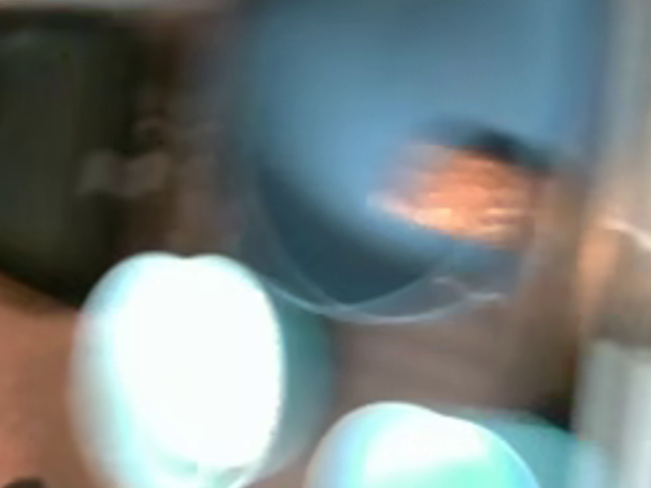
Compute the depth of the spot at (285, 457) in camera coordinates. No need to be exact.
43 cm

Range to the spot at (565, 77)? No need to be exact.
35 cm

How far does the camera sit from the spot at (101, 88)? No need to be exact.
60 cm

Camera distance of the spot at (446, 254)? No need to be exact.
38 cm

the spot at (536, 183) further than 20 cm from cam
yes

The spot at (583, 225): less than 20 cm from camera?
no

